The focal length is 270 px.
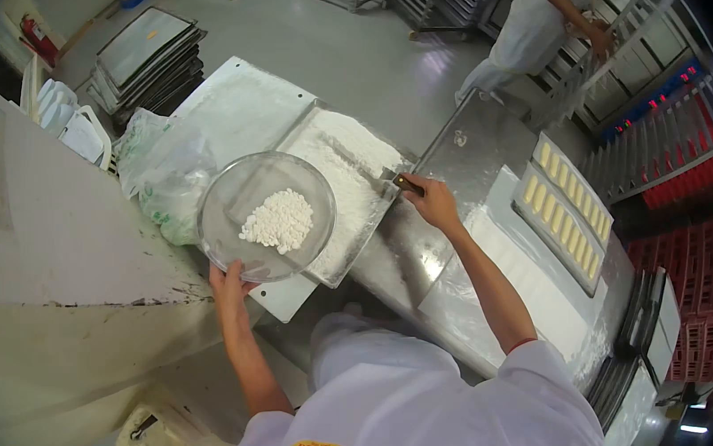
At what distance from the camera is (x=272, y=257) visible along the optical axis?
52.7cm

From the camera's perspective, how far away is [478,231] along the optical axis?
601 millimetres

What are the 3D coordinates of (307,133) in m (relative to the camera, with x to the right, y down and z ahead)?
(-0.112, -0.209, 0.603)

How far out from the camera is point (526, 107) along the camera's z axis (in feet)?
4.417

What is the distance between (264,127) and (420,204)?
415 mm

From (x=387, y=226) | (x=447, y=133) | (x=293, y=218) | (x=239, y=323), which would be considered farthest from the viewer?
(x=447, y=133)

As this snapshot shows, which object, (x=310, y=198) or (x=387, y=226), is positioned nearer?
(x=310, y=198)

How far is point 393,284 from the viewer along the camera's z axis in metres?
0.564

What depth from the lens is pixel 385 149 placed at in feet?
1.990

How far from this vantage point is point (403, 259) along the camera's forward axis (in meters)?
0.576

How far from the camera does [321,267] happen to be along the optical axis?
21.45 inches

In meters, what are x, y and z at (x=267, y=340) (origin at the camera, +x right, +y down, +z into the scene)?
(-0.404, 0.539, 1.121)

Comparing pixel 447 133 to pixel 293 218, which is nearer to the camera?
pixel 293 218

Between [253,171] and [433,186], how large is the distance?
347mm

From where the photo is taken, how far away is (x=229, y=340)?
0.339 m

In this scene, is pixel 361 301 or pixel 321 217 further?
pixel 361 301

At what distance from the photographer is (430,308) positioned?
21.90 inches

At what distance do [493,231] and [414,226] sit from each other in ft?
0.686

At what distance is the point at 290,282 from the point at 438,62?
214.6 centimetres

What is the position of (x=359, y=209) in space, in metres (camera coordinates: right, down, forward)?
(0.007, -0.029, 0.569)

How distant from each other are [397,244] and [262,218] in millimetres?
286

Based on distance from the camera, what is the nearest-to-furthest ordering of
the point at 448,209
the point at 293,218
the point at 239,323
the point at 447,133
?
the point at 239,323 < the point at 448,209 < the point at 293,218 < the point at 447,133

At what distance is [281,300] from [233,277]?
0.172m
